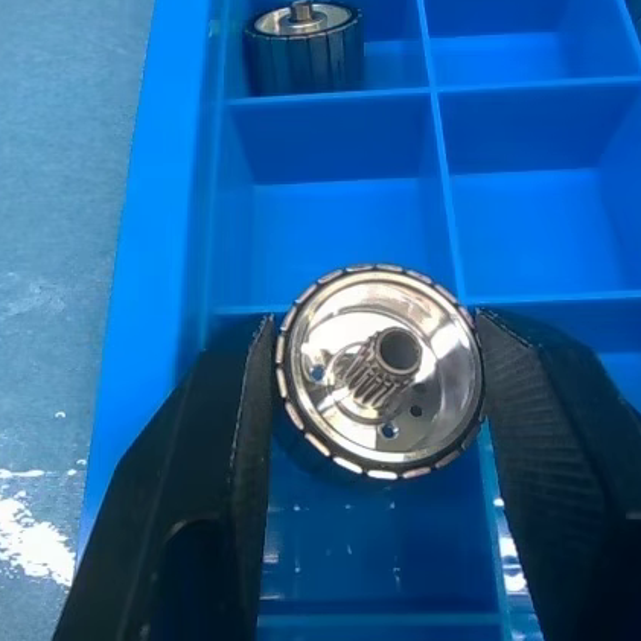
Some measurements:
how far the metal roller @ x=378, y=358 from the blue tray @ x=513, y=160
(in cm) No need to be exact. Spell it out.
Nine centimetres
What's the minimum gripper opening that fits around the metal roller @ x=378, y=358? (in cm) No need to be exact. Spell it out.
Four centimetres
Is it the metal roller @ x=378, y=358 or the blue tray @ x=513, y=160 that's farther from the camera?
The blue tray
